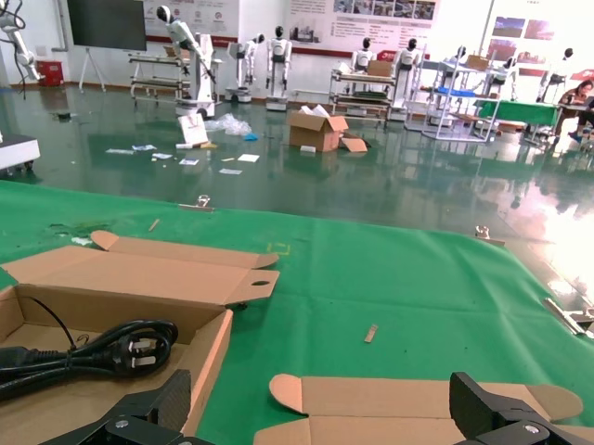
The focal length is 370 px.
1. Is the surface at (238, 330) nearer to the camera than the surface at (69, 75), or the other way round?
surface at (238, 330)
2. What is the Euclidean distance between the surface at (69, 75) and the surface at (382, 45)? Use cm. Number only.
490
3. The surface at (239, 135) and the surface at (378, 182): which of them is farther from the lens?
surface at (239, 135)
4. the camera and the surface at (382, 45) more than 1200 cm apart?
No.
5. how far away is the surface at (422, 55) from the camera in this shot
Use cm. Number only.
533
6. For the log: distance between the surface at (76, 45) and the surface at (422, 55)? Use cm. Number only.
519
